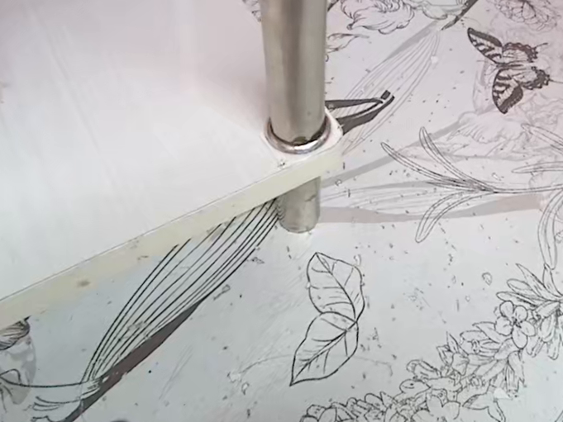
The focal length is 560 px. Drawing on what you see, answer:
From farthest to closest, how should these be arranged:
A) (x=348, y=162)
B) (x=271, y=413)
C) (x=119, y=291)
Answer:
1. (x=348, y=162)
2. (x=119, y=291)
3. (x=271, y=413)

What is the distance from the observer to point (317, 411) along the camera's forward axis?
26.3 cm

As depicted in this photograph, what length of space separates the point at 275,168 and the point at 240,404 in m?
0.098

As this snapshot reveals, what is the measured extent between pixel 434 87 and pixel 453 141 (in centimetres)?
5.0

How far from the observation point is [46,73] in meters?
0.305

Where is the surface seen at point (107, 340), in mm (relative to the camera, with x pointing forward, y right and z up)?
(292, -74, -53)

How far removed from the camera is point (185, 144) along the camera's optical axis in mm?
272

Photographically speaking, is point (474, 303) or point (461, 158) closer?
point (474, 303)

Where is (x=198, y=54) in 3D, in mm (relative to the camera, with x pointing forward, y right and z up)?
(309, -41, 79)

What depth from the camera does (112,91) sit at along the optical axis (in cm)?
29.5

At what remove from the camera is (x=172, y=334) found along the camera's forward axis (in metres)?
0.291

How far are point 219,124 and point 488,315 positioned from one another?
161mm

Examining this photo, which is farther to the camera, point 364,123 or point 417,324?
point 364,123

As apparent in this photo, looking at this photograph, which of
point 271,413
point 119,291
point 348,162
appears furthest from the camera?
point 348,162

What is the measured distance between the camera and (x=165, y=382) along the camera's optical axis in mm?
279

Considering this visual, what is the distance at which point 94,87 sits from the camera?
0.978 feet

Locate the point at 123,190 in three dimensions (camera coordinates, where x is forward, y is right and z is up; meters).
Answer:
(0.260, -0.062, 0.010)

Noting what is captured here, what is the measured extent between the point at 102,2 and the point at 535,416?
1.004ft

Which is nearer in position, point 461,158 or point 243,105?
point 243,105

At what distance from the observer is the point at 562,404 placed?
250 mm

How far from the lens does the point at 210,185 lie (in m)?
0.257

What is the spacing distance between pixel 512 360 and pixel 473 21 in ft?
0.877

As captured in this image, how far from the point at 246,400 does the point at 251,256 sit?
70 mm
